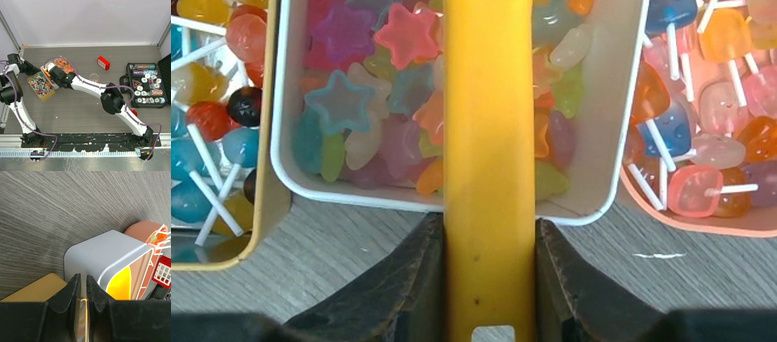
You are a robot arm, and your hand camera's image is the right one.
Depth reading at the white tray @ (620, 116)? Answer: It's 0.151 metres away.
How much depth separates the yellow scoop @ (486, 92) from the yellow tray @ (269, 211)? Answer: By about 0.026 metres.
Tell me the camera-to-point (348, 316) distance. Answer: I'd say 0.078 metres.
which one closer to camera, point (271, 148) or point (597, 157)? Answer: It looks like point (271, 148) is nearer.
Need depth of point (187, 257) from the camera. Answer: Estimated at 0.147 metres.
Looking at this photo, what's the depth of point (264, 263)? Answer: Around 0.194 metres.
